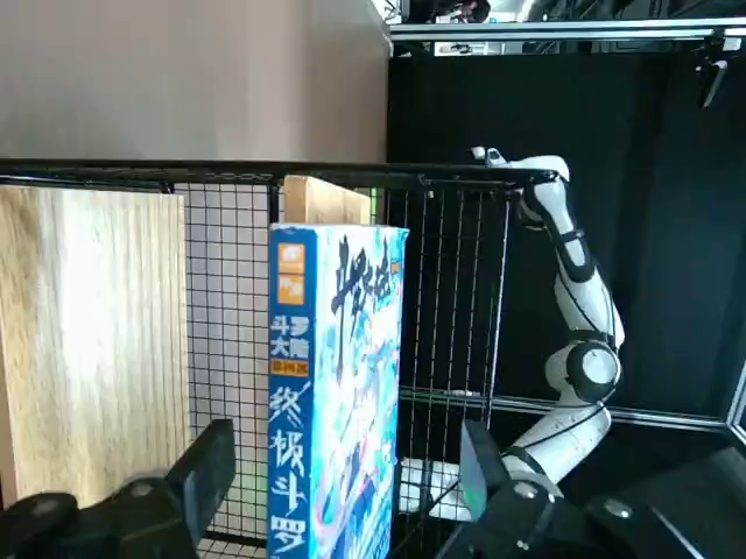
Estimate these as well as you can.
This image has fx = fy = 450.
Before approaching the book, the arm must first move 0.5 centimeters left and 5.5 centimeters up.
The book is at a depth of 14.7 centimeters.
